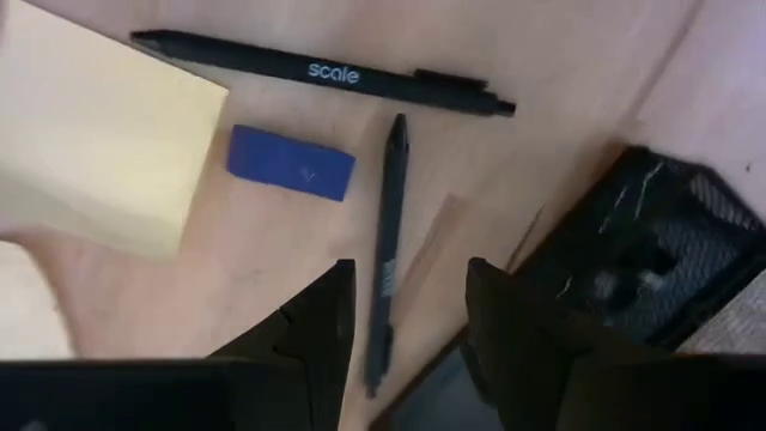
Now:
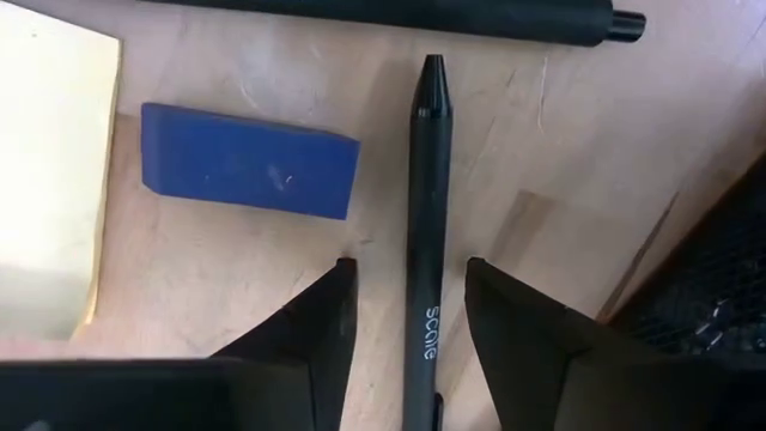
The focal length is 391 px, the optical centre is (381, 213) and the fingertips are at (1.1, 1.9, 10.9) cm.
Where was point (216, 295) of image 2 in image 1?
[255, 245]
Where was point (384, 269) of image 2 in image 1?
[363, 237]
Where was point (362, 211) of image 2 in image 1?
[352, 199]
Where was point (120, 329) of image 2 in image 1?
[191, 262]
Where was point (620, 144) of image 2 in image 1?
[509, 170]
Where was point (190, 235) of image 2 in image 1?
[247, 204]
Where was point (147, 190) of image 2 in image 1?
[228, 174]
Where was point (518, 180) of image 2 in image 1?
[448, 188]
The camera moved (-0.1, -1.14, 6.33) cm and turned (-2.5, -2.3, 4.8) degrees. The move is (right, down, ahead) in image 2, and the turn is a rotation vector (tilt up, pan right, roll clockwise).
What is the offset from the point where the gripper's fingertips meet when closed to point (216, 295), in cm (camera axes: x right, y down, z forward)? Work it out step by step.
In image 1: (255, 245)
Lens distortion: small
Corrected for the turn = (255, 245) rotated by (2.5, 2.3, -4.8) degrees = (275, 237)
Parallax in x = 275 - 216 = 59 px
Pixels from centre = 275 - 381 = -106 px
Depth = (focal length · move right - pixels from centre · move ahead) / parallax = (391 · (-0.1) - (-106) · 6.33) / 59 = (-39.1 - (-670.98)) / 59 = 631.88 / 59 = 10.7 cm
Right of the camera = (x - centre x) · depth / focal length = (216 - 381) · 10.7 / 391 = -4.5 cm
Down from the camera = (y - centre y) · depth / focal length = (295 - 213) · 10.7 / 391 = 2.2 cm
Offset = (right, down, depth) - fingertips = (-4.5, 2.2, 10.7) - (1.1, 1.9, 10.9) = (-5.6, 0.3, -0.2) cm
Between the fingers? no
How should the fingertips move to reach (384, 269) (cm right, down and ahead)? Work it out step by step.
In image 1: (363, 237)
Lens distortion: small
Corrected for the turn = (363, 237) rotated by (2.5, 2.3, -4.8) degrees = (380, 221)
Parallax in y = 221 - 269 = -48 px
Pixels from centre = 221 - 213 = 8 px
Depth = (focal length · move down - pixels from centre · move ahead) / parallax = (391 · (-1.14) - 8 · 6.33) / (-48) = (-445.74 - 50.64) / (-48) = -496.38 / (-48) = 10.3 cm
Right of the camera = (x - centre x) · depth / focal length = (384 - 381) · 10.3 / 391 = 0.1 cm
Down from the camera = (y - centre y) · depth / focal length = (269 - 213) · 10.3 / 391 = 1.5 cm
Offset = (right, down, depth) - fingertips = (0.1, 1.5, 10.3) - (1.1, 1.9, 10.9) = (-1.0, -0.4, -0.6) cm
Between the fingers? yes
